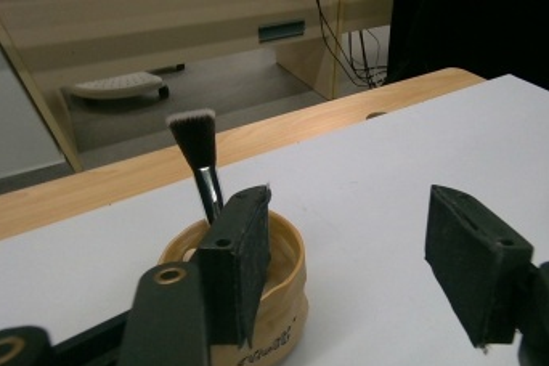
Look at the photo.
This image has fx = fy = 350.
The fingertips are 14.6 centimeters off the work surface.
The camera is 22.7 centimeters above the work surface.
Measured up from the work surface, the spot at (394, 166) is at 0.0 centimeters.
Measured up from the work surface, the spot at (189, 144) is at 12.0 centimeters.
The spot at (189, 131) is 12.7 centimeters above the work surface.
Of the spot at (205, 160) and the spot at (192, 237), the spot at (192, 237) is lower.
